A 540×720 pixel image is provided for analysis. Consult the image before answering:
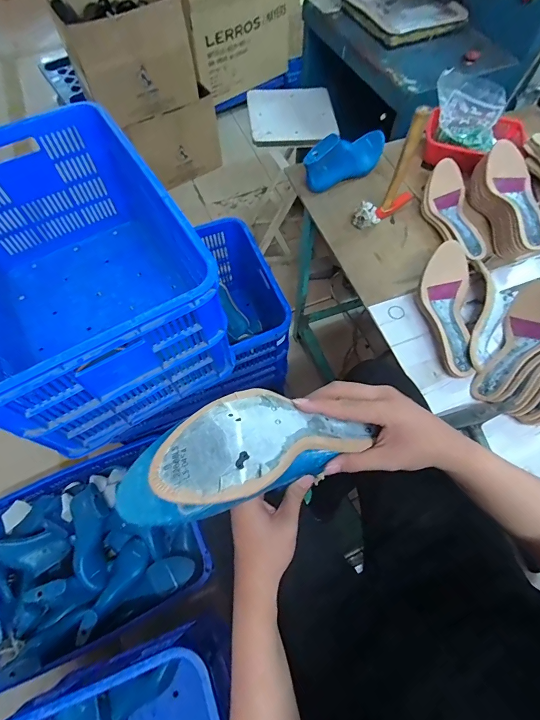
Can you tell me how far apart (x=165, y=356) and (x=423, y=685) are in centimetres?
55.2

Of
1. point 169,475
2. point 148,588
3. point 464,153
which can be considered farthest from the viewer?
point 148,588

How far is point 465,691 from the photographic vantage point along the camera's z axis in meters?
0.357

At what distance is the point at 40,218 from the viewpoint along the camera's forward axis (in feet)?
3.045

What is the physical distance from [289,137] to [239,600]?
1.316 metres

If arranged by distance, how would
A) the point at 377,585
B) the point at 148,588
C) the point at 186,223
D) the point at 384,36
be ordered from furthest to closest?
1. the point at 384,36
2. the point at 148,588
3. the point at 186,223
4. the point at 377,585

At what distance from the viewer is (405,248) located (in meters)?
0.784

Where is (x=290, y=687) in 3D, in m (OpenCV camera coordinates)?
(0.021, 0.333, 0.365)

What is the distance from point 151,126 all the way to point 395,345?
5.679 feet

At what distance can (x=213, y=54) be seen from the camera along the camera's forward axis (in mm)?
1992

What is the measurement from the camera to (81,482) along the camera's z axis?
1.106m

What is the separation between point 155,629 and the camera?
122.9 cm

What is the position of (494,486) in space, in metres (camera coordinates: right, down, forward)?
(0.232, 0.131, 0.372)

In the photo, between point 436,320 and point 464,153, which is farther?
point 464,153

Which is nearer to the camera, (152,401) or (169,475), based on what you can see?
(169,475)

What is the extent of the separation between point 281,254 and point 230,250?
69.2cm

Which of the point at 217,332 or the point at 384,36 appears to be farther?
the point at 384,36

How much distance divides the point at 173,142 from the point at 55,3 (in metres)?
0.623

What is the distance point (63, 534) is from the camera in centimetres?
98.5

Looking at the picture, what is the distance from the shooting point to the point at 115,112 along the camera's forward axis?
1.593 metres

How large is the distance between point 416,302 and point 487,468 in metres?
0.408

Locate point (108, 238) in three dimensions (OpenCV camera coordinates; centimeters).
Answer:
(-46.2, -34.7, 102.4)

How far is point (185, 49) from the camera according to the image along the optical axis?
1587 mm
